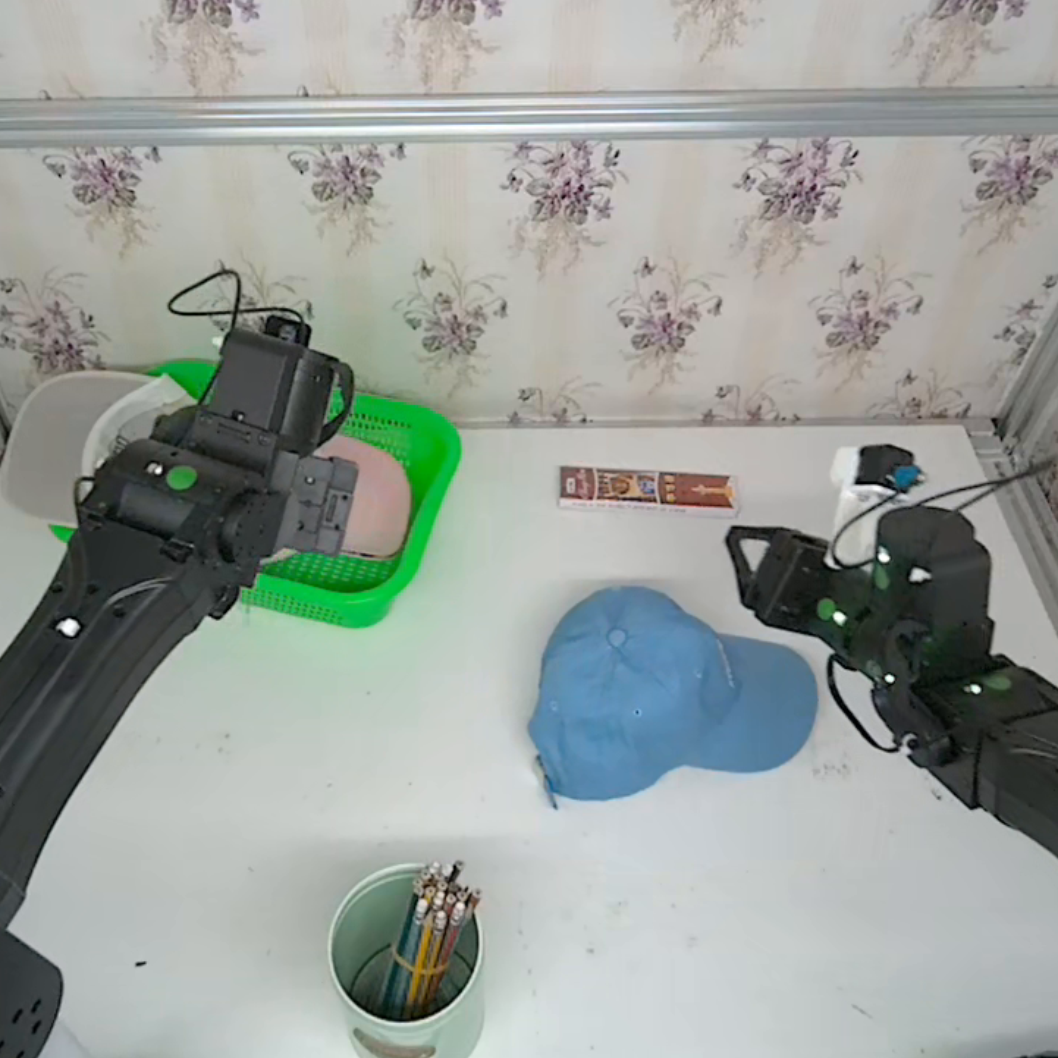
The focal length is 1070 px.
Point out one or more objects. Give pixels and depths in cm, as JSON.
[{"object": "green pencil cup", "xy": [420, 1051], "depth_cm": 72.5}, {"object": "coloured pencils bundle", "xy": [445, 900], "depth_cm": 69.9}]
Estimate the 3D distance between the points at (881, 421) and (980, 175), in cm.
30.9
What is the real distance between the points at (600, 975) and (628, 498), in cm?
49.5
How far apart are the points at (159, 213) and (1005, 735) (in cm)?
88.3
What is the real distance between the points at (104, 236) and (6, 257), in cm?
10.5
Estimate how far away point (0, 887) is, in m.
0.437
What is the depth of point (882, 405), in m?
1.266
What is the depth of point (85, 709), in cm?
47.6
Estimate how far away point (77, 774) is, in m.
0.484
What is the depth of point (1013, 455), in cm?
127.6
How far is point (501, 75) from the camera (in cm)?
97.0
